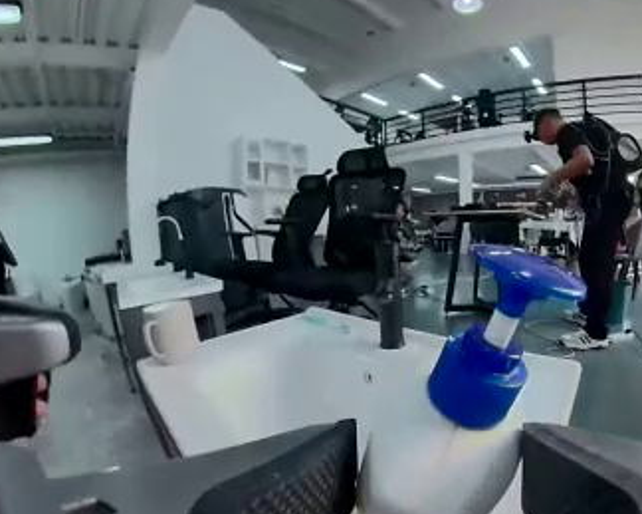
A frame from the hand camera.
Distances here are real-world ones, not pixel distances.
Question: distance from pixel [498, 102] to pixel [262, 179]?
Answer: Estimated: 5.18m.

Question: is pixel [262, 179] more distant from the lens than pixel [498, 102]
Answer yes or no.
Answer: no

Question: how about pixel [167, 257], is it farther than 1m from the camera
Answer yes or no.
Answer: yes

Question: Farther one, pixel [292, 42] or pixel [242, 80]?
Answer: I'd go with pixel [292, 42].

Question: How far does pixel [292, 42] sit from pixel [242, 80]?
Answer: About 4.52m, straight-line.

Question: how far between pixel [411, 320] and pixel [167, 257]
Answer: roughly 1.98m

Question: Please report the distance between the lens and pixel [411, 320].
Answer: Somewhere near 2.06m.

